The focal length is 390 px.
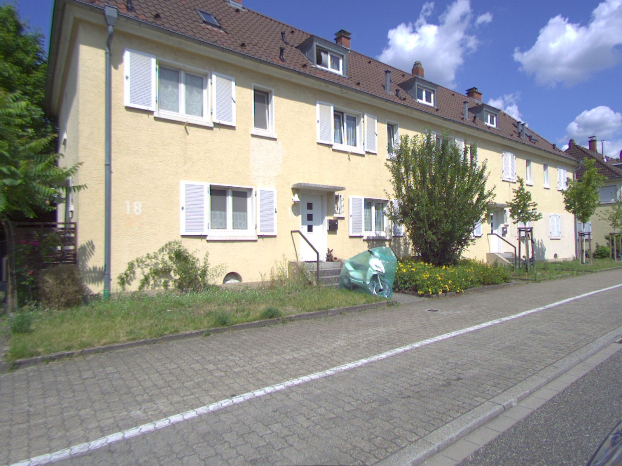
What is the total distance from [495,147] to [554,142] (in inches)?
383

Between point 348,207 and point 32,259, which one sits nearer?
point 32,259

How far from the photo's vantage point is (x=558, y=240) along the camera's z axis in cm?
2274

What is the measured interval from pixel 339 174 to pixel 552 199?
1652 cm

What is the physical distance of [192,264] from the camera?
9.54 meters

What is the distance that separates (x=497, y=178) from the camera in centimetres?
1885

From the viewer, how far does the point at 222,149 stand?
414 inches

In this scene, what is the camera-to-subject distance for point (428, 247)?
11386 millimetres

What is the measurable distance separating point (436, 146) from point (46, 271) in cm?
1100

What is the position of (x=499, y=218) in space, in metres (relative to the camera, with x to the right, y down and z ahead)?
(9.53, -0.69, 19.13)

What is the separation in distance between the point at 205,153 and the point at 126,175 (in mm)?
2022

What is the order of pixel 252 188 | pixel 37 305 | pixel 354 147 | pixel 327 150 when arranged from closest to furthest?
pixel 37 305, pixel 252 188, pixel 327 150, pixel 354 147

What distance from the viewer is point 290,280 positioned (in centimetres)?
1058

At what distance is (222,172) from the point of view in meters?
10.5

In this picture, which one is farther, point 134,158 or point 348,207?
point 348,207

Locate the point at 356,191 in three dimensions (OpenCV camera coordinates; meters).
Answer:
(1.59, -1.40, 13.33)

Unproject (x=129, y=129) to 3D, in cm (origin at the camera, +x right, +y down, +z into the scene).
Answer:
(-427, -235, 920)

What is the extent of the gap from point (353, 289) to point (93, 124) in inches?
279

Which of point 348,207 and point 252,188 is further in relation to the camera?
point 348,207

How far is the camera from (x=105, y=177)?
8789 mm

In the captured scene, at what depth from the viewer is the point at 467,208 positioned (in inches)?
442

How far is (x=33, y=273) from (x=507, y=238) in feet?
63.1

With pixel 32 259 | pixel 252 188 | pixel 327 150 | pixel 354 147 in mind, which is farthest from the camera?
pixel 354 147
